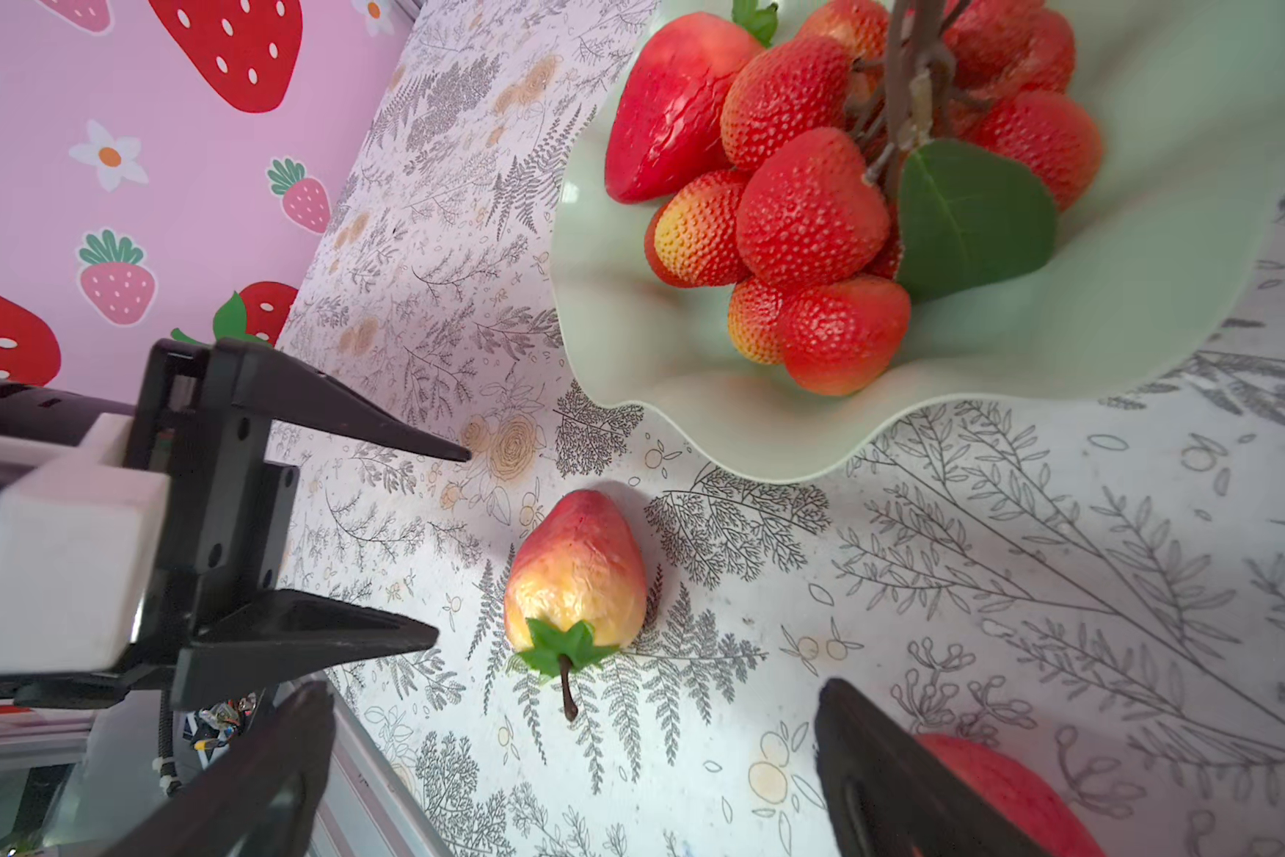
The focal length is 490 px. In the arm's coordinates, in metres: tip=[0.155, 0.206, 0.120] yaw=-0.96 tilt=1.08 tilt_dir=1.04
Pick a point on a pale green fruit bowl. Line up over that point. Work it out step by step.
Pale green fruit bowl: pixel (1090, 325)
Where the gripper would land: (764, 700)
Gap right in the image: about 0.108 m
Gap up in the image: about 0.077 m
Image right, in the arm's axes = (cos(yaw), sin(yaw)) = (cos(-0.96), sin(-0.96)) = (0.574, -0.819)
Image up, in the arm's axes = (-sin(yaw), cos(yaw)) = (0.819, 0.574)
Move = gap right * image right + gap up * image up = 0.108 * (0.574, -0.819) + 0.077 * (0.819, 0.574) = (0.125, -0.044) m
Goal = tip + move = (0.155, 0.206) + (0.125, -0.044) = (0.280, 0.162) m
Distance to move = sqrt(0.125^2 + (-0.044)^2) = 0.133 m
Lined up before moving (within 0.02 m)? 0.133 >= 0.02, so no
